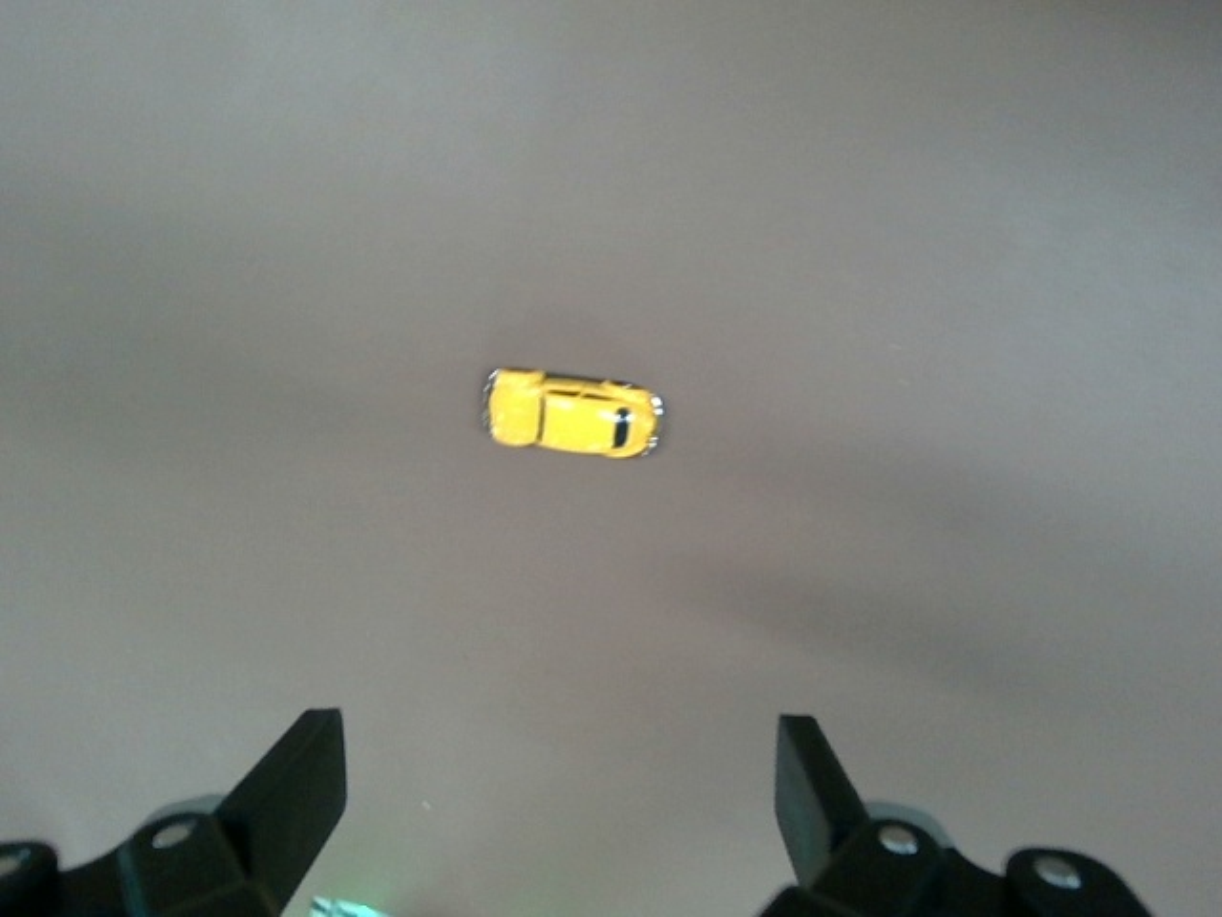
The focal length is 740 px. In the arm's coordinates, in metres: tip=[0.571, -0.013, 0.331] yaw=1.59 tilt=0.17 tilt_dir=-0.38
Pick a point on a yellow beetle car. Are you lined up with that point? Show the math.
Yellow beetle car: pixel (583, 415)
Spot straight below the gripper: (625, 428)
Gap right in the image ≈ -0.025 m
Gap up in the image ≈ 0.008 m
Image right, in the arm's axes = (cos(yaw), sin(yaw)) = (cos(1.59), sin(1.59)) = (-0.019, 1.000)
Image up, in the arm's axes = (-sin(yaw), cos(yaw)) = (-1.000, -0.019)
Move = gap right * image right + gap up * image up = -0.025 * (-0.019, 1.000) + 0.008 * (-1.000, -0.019) = (-0.008, -0.025) m
Target = tip + move = (0.571, -0.013) + (-0.008, -0.025) = (0.563, -0.038) m
Distance to move = sqrt((-0.008)^2 + (-0.025)^2) = 0.026 m
Lined up (within 0.02 m)? 0.026 >= 0.02, so no
